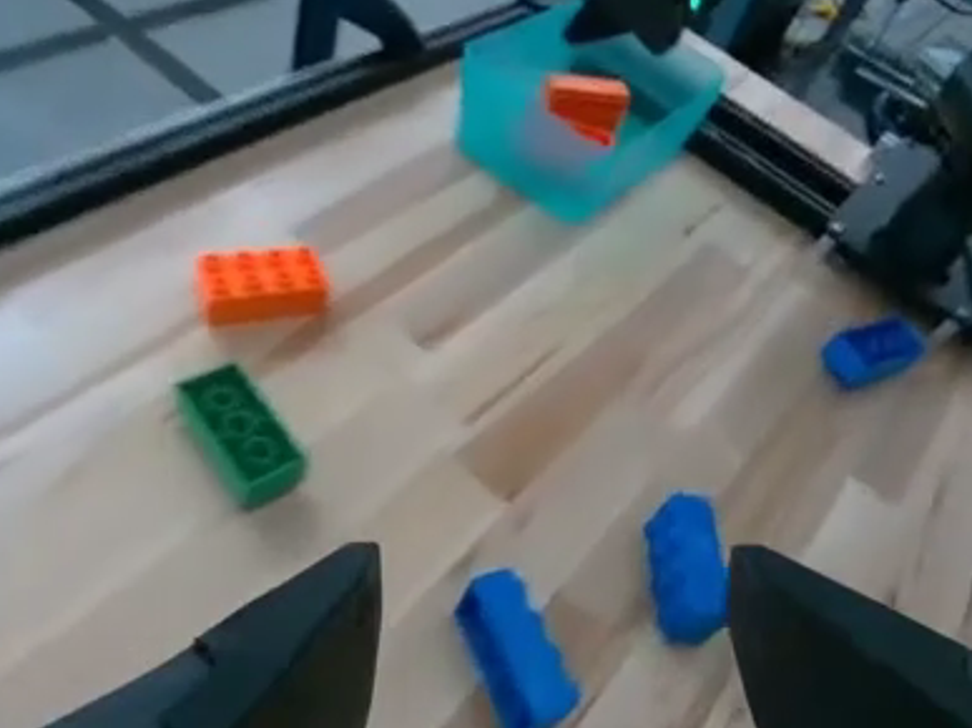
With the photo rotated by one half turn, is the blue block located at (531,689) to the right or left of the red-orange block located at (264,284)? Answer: Left
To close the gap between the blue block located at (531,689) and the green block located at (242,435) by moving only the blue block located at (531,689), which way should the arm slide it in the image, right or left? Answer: Left
